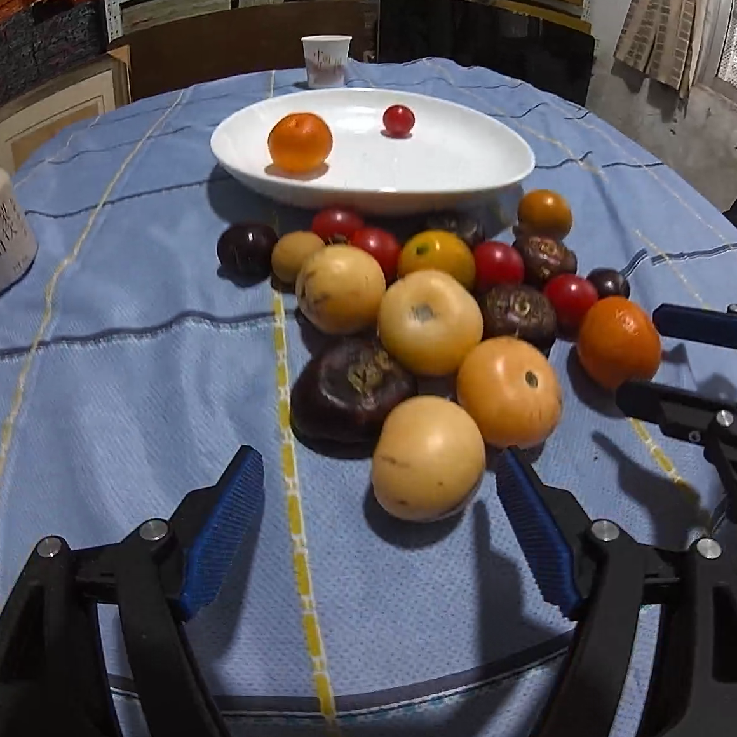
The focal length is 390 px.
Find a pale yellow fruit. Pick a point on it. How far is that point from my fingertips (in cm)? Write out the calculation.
Where the fingertips would meet: pixel (377, 455), depth ≈ 13.1 cm
Pale yellow fruit: pixel (427, 457), depth ≈ 10.8 cm
Ahead = object depth − fingertip depth = 10.8 − 13.1 = -2.3 cm
Right of the fingertips ≈ 1.4 cm
Down from the fingertips ≈ -0.5 cm
Straight-line distance = √(ahead² + right² + down²) = √((-2.3)² + 1.4² + (-0.5)²) = 2.7 cm
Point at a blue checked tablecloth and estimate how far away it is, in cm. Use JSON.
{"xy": [86, 329], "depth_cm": 17.2}
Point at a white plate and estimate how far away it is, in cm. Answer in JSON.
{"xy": [448, 170], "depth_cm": 28.7}
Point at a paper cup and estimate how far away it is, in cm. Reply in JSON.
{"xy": [326, 60], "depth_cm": 43.4}
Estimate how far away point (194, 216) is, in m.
0.242
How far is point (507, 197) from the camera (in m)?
0.280
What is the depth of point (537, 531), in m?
0.080
